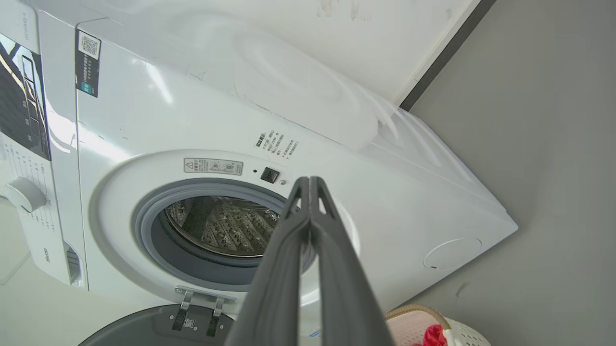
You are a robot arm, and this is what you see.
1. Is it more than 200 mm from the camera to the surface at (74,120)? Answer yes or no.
yes
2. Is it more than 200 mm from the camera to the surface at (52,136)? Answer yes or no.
yes
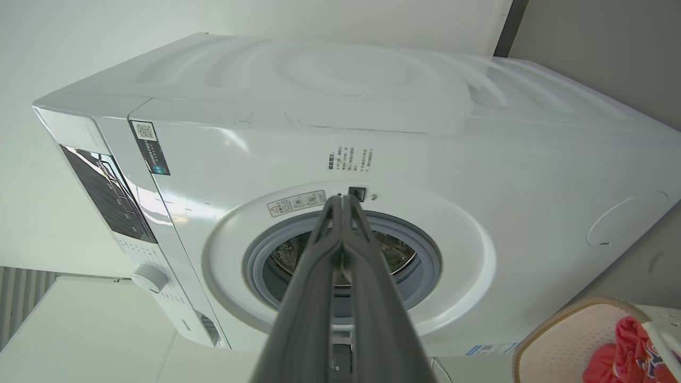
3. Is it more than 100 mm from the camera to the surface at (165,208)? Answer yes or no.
yes
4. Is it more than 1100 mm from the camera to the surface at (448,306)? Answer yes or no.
no
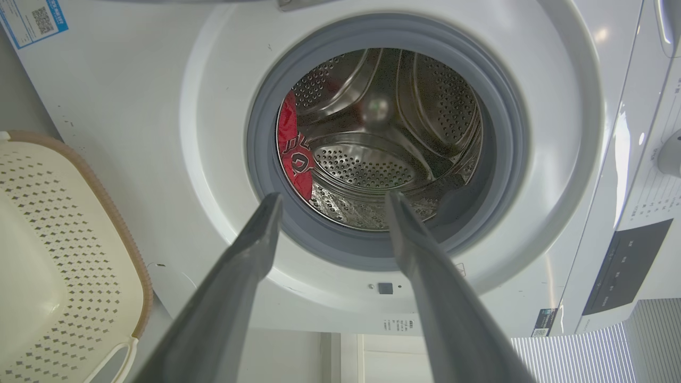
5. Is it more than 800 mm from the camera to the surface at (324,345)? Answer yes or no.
yes
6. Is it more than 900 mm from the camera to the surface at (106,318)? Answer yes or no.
no
